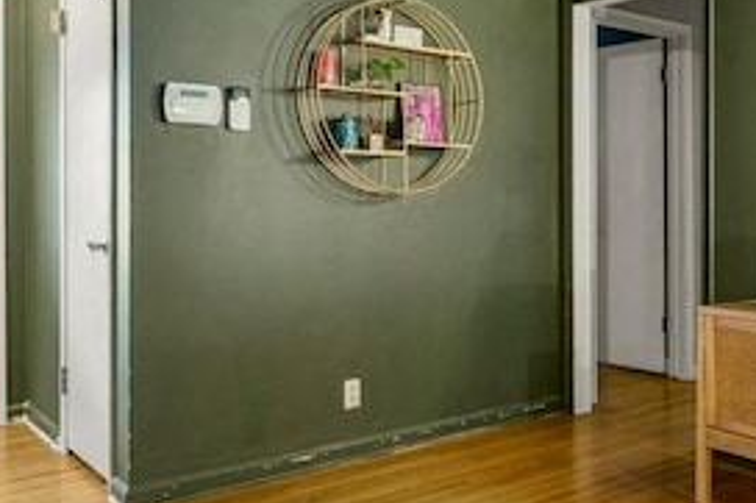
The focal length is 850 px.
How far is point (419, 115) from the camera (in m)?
3.91
